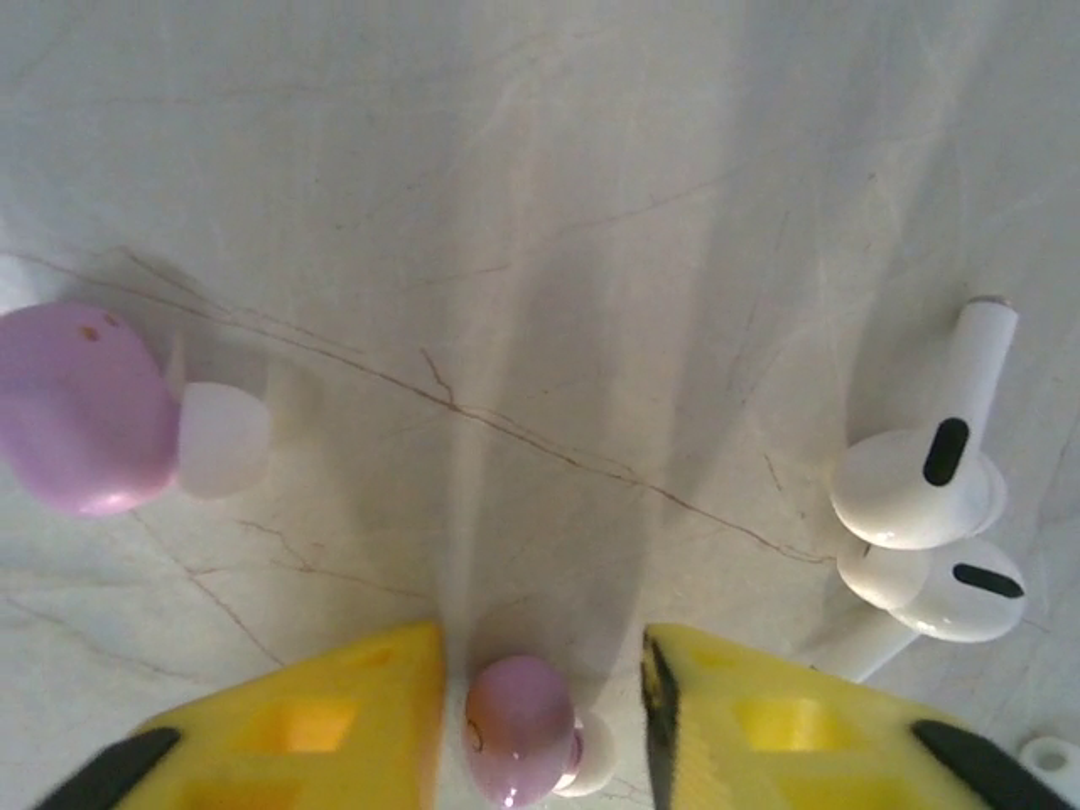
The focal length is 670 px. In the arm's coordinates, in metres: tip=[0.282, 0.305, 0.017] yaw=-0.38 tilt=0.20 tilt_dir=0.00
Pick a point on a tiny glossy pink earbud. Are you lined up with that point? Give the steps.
Tiny glossy pink earbud: at (515, 731)
Where the gripper would land: (542, 657)
Gap right in the image: about -0.005 m
Gap up in the image: about -0.005 m
Image right, in the arm's axes = (cos(yaw), sin(yaw)) = (cos(-0.38), sin(-0.38)) = (0.929, -0.371)
Image up, in the arm's axes = (-sin(yaw), cos(yaw)) = (0.371, 0.929)
Move = gap right * image right + gap up * image up = -0.005 * (0.929, -0.371) + (-0.005) * (0.371, 0.929) = (-0.007, -0.003) m
Target = tip + move = (0.282, 0.305) + (-0.007, -0.003) = (0.275, 0.302) m
Length of the move = sqrt((-0.007)^2 + (-0.003)^2) = 0.008 m
Lined up (within 0.02 m)? 0.008 < 0.02, so yes
